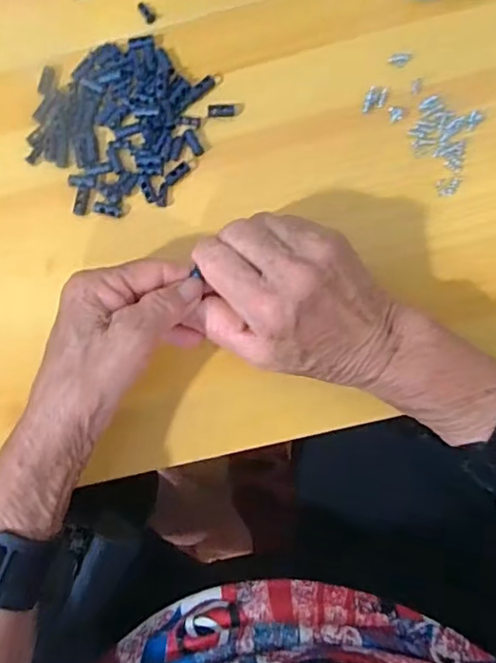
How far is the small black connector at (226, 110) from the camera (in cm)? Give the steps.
Edge pixels: (206, 111), (241, 110)
Actual span ≈ 2.3 cm
Span in the image = √((241 - 206)² + (111 - 110)²) = 35 px
Focal length ≈ 550 px
Distance from the camera = focal length × actual span / span in the image = 550 × 2.3 / 35 = 36.1 cm
